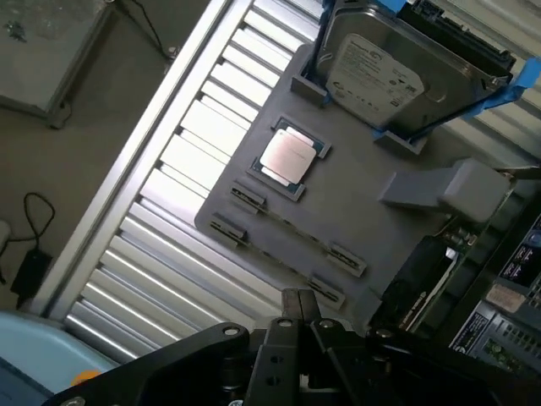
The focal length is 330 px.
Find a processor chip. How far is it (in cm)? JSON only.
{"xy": [288, 156], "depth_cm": 30.6}
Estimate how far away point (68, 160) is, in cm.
120.8
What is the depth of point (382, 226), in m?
0.321
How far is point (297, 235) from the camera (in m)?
0.323
